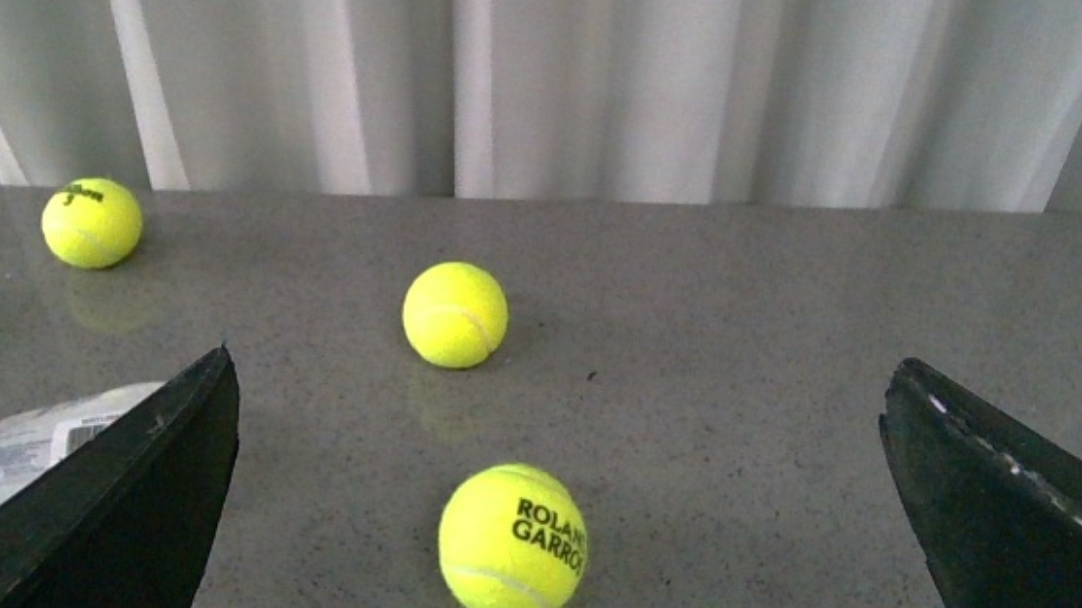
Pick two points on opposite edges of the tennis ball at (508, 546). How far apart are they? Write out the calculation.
True size ≈ 6.5 cm
Endpoints: (445, 578), (577, 512)
Size in pixels = sqrt((577 - 445)^2 + (578 - 512)^2) = 148 px
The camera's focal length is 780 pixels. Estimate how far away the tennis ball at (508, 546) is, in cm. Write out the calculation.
Distance = focal length * true size / size in pixels = 780 * 6.5 / 148 = 34.3 cm
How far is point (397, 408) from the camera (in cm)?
47.6
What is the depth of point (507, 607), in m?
0.329
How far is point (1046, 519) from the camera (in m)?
0.074
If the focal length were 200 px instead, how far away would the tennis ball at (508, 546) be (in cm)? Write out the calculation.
Distance = focal length * true size / size in pixels = 200 * 6.5 / 148 = 8.8 cm
